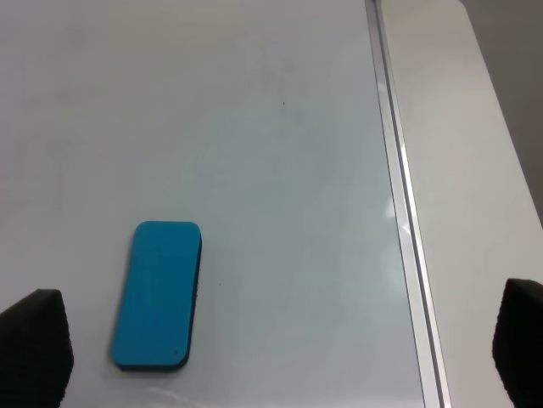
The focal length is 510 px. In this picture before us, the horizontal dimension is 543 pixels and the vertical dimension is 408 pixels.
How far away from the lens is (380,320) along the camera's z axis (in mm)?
399

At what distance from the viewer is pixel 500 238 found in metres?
0.449

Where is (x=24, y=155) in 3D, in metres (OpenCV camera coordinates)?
(-0.233, -0.049, 0.491)

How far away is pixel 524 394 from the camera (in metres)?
0.111

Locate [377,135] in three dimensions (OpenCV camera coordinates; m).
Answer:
(0.108, -0.072, 0.517)

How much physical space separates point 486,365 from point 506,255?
0.104 m

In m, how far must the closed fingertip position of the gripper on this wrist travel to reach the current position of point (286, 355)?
0.273

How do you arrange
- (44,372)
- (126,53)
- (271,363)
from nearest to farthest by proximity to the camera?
(44,372) < (271,363) < (126,53)

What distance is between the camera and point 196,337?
0.390 metres

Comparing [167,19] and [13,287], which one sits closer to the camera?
[13,287]

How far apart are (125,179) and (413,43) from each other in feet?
1.249

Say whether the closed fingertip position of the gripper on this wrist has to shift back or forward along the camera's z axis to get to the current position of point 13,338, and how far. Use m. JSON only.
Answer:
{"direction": "back", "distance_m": 0.025}

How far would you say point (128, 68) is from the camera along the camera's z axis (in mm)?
567

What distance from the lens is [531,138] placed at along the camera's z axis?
0.906 m

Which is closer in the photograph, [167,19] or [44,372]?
[44,372]

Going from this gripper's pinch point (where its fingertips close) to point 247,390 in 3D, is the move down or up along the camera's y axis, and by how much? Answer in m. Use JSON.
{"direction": "down", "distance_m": 0.099}

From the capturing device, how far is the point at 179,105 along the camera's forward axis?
0.535 metres

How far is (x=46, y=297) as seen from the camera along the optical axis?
11.0 centimetres

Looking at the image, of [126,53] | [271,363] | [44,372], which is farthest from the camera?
[126,53]

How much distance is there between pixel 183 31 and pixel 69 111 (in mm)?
172

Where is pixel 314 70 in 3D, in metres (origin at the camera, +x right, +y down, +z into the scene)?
(0.050, -0.151, 0.570)

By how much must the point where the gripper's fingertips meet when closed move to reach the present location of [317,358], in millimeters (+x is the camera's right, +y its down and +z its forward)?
(31, 81, 261)

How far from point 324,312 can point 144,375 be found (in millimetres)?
142

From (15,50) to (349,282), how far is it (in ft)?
1.483

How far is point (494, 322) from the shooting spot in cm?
39.9

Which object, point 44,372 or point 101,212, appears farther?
point 101,212

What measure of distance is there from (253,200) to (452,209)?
0.182m
